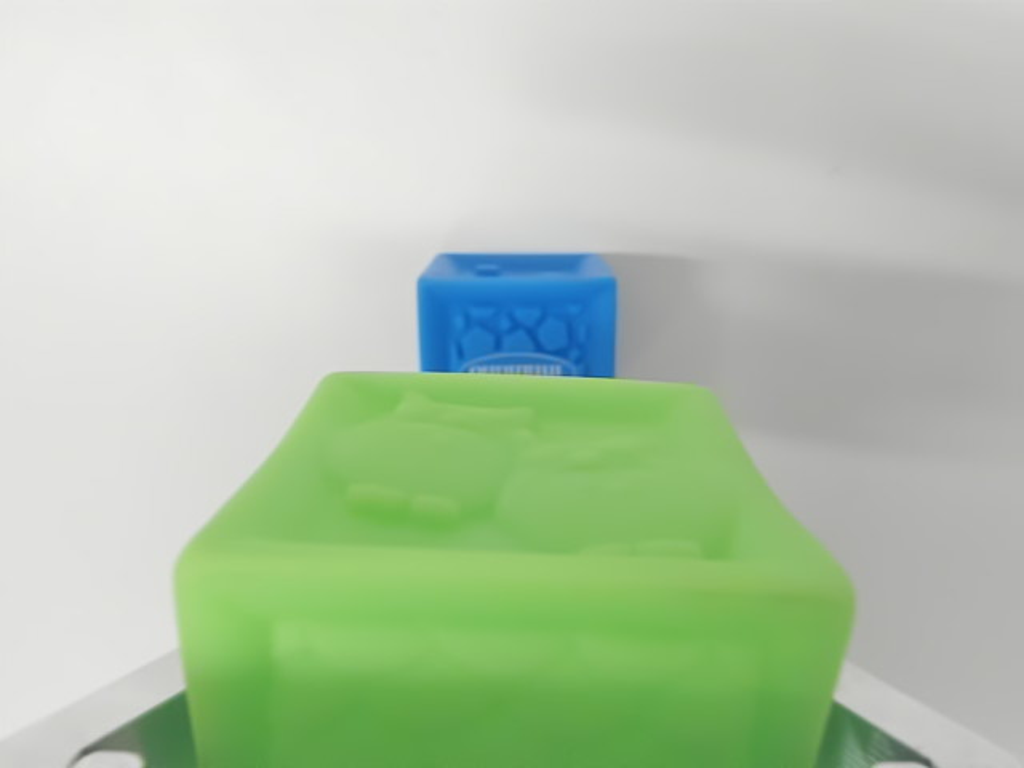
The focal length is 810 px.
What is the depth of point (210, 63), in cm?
25.1
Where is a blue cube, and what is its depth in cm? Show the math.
Position in the image: (500, 312)
Edges: (420, 315), (615, 315)
Span in the image = 615 - 420 = 195 px
True span ≈ 5.3 cm
Distance = focal length * true span / span in the image = 810 * 5.3 / 195 = 22.0 cm
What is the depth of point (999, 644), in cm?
30.4
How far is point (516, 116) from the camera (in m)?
0.255
